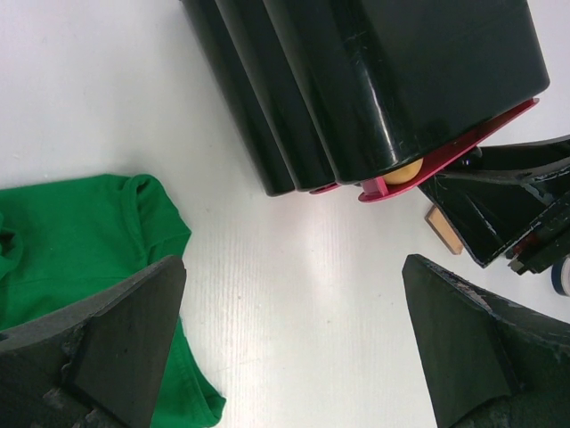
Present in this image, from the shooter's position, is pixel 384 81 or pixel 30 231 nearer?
pixel 384 81

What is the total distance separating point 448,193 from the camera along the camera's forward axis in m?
0.261

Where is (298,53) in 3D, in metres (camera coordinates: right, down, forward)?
(0.008, -0.093, 0.222)

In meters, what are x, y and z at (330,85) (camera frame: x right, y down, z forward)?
(0.026, -0.073, 0.217)

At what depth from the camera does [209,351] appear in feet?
1.132

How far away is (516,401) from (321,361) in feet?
1.118

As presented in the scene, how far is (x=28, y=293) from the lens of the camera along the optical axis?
0.280 metres

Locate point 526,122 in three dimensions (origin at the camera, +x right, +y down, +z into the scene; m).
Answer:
(0.352, -0.133, 0.544)

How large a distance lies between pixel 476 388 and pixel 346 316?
32.6 cm

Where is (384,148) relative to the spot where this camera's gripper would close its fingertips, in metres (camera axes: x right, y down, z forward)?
(0.052, -0.055, 0.063)

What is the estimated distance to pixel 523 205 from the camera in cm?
22.0

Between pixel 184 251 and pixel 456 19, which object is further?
pixel 184 251

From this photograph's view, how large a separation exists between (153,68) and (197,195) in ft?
0.375

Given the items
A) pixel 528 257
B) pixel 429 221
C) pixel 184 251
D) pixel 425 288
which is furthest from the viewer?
pixel 429 221

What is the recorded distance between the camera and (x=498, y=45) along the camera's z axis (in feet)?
0.804

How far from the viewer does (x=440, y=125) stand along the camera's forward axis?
0.724ft

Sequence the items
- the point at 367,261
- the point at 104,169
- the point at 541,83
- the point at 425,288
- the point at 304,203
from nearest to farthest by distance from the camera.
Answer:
1. the point at 425,288
2. the point at 541,83
3. the point at 104,169
4. the point at 304,203
5. the point at 367,261

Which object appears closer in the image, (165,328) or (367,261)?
(165,328)

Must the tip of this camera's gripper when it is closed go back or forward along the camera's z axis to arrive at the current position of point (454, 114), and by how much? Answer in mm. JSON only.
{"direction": "forward", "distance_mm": 76}

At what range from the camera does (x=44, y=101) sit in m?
0.297

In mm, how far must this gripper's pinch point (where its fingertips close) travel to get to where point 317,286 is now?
251

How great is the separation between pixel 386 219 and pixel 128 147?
27.5cm

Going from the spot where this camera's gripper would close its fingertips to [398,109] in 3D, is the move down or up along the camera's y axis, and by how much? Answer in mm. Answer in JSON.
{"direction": "up", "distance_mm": 77}

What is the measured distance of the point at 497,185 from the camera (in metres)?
0.230

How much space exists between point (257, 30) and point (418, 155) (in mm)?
132

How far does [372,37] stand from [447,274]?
0.477 feet

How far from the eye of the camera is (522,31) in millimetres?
255
